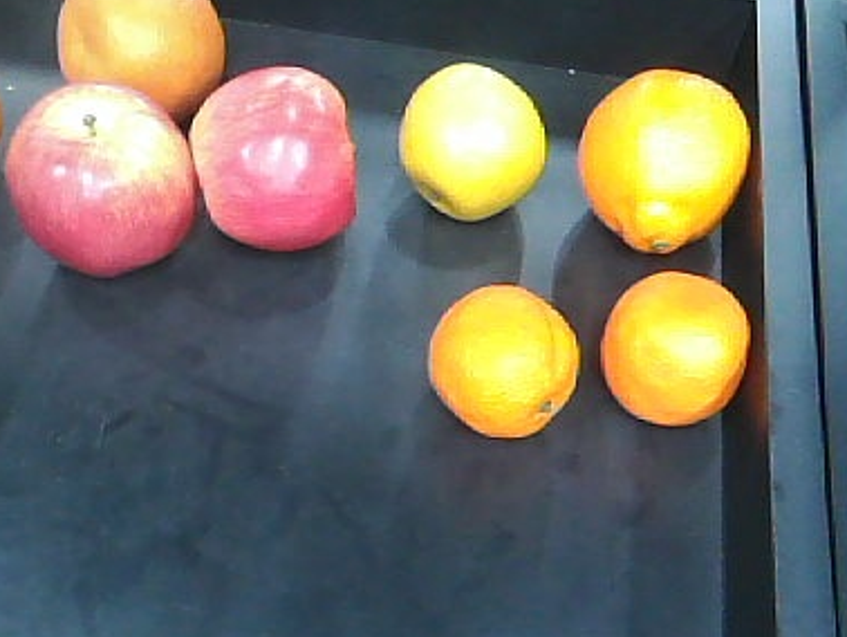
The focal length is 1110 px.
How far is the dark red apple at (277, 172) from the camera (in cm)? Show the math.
Actual size ≈ 9.3 cm
Opposite edges: (255, 69), (295, 249)
Apparent size = √((295 − 255)² + (249 − 69)²) = 184 px
Depth = focal length × actual size ÷ apparent size = 1110 × 9.3 ÷ 184 = 56.1 cm
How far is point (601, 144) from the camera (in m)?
0.614
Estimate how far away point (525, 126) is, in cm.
61.0
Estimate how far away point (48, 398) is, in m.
0.569
